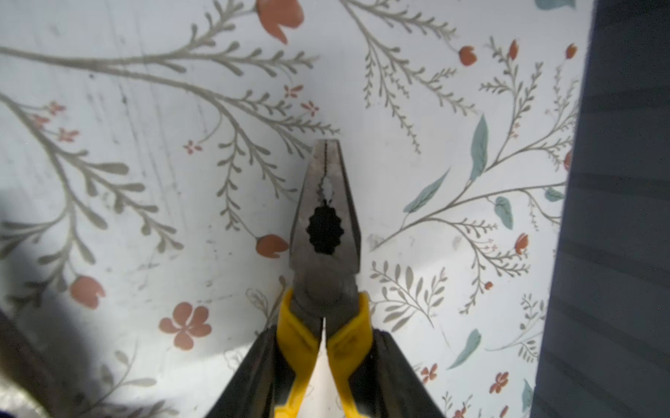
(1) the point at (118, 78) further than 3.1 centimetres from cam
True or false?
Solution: True
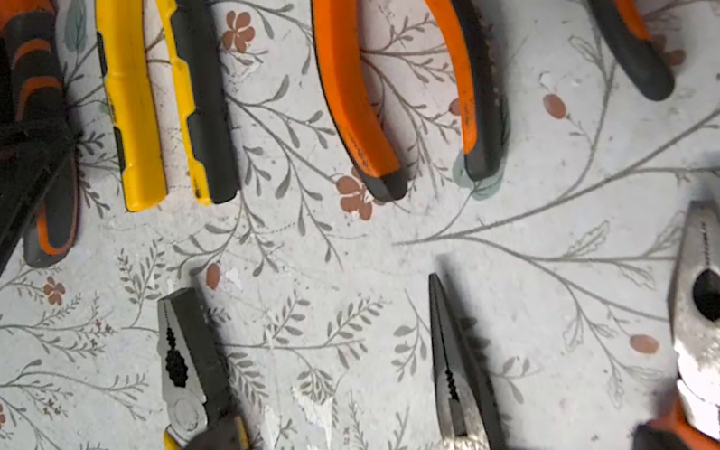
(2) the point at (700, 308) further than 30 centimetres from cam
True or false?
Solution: False
